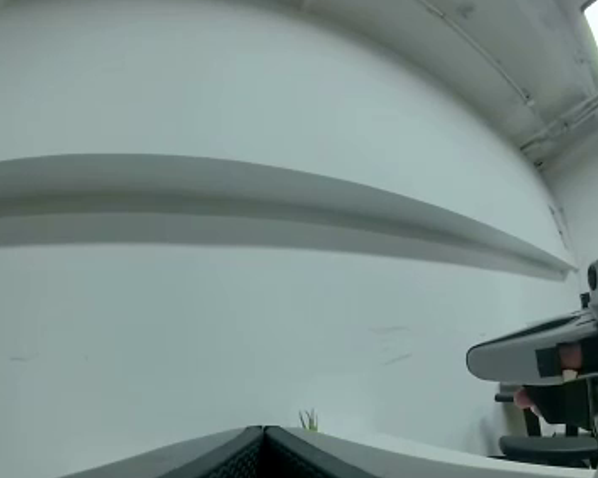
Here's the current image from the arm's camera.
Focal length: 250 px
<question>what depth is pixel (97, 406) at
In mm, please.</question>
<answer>Approximately 367 mm.</answer>
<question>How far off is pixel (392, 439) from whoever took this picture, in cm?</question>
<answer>63.1 cm from the camera.</answer>
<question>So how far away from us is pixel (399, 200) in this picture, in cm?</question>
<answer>Its depth is about 91.1 cm.</answer>
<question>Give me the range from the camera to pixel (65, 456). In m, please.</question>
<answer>I'd estimate 0.275 m.</answer>
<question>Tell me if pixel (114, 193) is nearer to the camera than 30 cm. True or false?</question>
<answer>false</answer>
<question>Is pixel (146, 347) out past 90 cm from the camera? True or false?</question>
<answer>false</answer>
